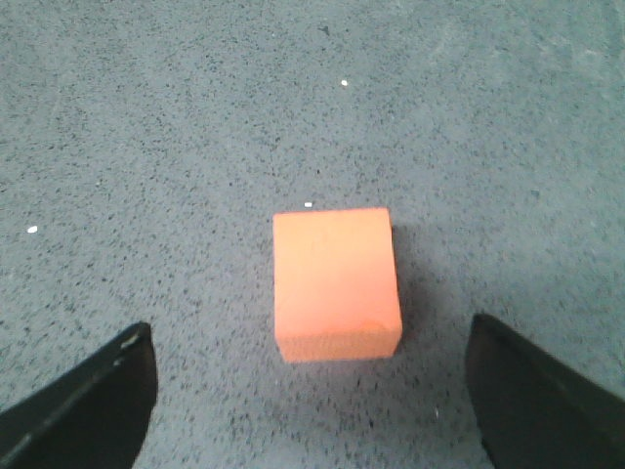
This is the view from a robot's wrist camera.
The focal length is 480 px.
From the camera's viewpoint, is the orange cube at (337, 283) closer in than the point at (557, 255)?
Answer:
Yes
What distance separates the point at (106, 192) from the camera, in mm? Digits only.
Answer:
327
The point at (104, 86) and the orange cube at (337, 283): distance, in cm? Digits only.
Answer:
25.9
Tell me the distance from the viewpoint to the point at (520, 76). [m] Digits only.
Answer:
0.361
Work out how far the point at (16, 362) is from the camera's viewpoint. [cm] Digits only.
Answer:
27.7
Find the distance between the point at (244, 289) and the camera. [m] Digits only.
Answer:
0.293
